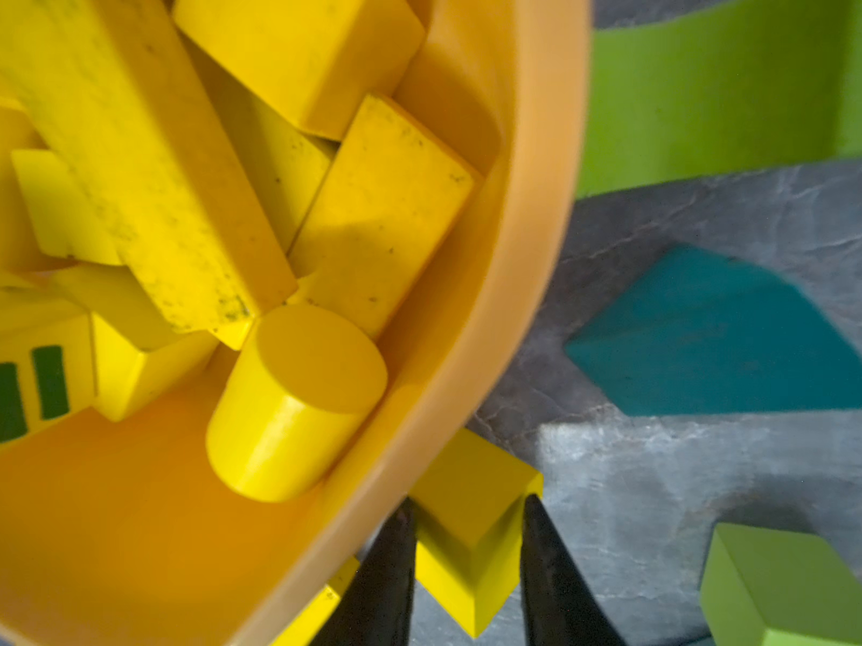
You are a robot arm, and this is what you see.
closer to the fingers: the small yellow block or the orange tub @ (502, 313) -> The small yellow block
